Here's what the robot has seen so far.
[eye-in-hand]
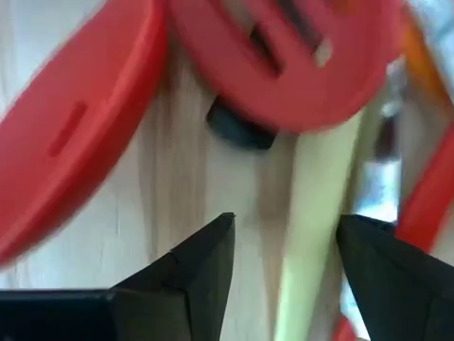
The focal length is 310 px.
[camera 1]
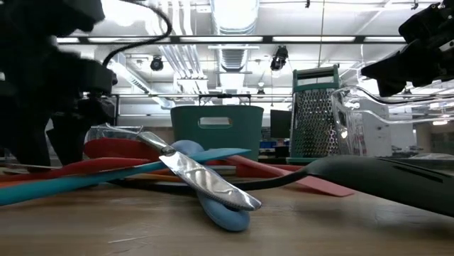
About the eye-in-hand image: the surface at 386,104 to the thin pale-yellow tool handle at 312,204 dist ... 41 mm
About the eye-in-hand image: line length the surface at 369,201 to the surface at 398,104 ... 34 mm
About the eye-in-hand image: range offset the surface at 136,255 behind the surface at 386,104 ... 28 mm
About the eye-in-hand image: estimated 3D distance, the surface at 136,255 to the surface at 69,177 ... 59 mm
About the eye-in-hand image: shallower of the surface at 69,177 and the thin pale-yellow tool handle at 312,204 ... the surface at 69,177
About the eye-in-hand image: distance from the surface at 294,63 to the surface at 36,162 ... 72 mm
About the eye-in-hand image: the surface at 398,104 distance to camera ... 97 mm
